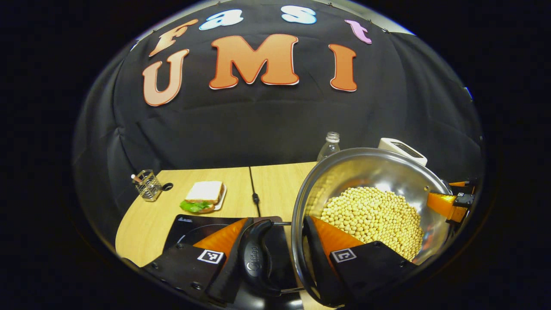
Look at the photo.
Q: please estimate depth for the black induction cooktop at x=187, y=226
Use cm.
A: About 24 centimeters.
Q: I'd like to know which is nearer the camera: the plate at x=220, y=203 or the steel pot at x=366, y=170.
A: The steel pot.
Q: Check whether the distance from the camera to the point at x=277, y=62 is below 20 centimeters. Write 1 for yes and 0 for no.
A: 0
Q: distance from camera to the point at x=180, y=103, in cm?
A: About 46 centimeters.
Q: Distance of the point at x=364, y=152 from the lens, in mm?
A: About 190 millimeters.
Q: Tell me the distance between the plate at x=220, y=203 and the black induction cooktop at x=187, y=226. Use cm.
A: About 14 centimeters.
